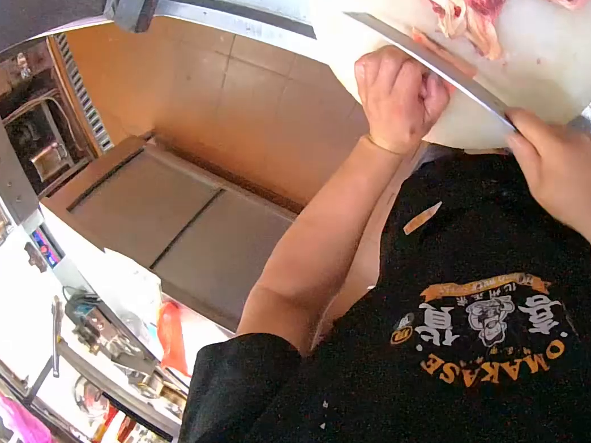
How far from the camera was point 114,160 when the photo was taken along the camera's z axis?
1.469 m

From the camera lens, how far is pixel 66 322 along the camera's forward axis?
7.370 feet

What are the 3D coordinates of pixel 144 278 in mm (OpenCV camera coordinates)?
(-567, 198, 1191)

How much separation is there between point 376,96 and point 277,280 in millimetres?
226

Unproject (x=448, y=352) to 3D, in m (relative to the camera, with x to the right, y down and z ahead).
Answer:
(0.112, 0.099, 0.230)

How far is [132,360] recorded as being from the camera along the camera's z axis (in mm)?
2689

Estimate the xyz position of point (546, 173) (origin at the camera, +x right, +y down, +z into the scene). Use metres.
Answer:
(0.212, -0.046, 0.241)

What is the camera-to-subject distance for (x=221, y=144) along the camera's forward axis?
1.478 metres

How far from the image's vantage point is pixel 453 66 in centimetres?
32.6

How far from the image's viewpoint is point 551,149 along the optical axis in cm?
23.2

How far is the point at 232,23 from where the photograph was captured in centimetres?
48.7

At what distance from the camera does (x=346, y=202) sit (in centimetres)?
38.7

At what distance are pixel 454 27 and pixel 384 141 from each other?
16.1 centimetres

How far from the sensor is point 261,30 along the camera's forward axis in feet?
1.559
